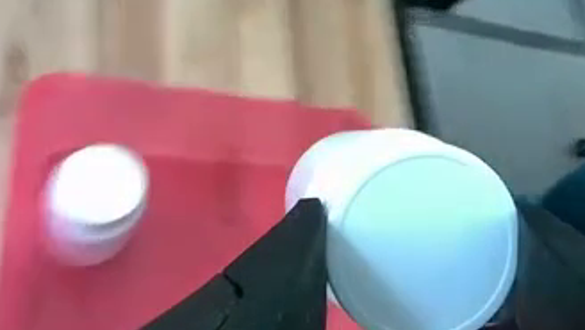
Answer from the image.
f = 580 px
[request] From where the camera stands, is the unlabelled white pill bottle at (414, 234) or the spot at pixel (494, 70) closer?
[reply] Looks like the unlabelled white pill bottle at (414, 234).
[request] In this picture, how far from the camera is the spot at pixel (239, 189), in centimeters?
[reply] About 36.8 cm.
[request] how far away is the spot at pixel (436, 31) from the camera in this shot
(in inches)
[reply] The spot at pixel (436, 31) sits about 70.6 in away.
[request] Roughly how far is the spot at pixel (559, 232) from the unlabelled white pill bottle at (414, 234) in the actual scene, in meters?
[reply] Around 0.023 m, point to point.
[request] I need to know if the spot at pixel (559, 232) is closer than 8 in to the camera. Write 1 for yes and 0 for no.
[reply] 1
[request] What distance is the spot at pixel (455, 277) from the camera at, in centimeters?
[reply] It's about 9.7 cm away.
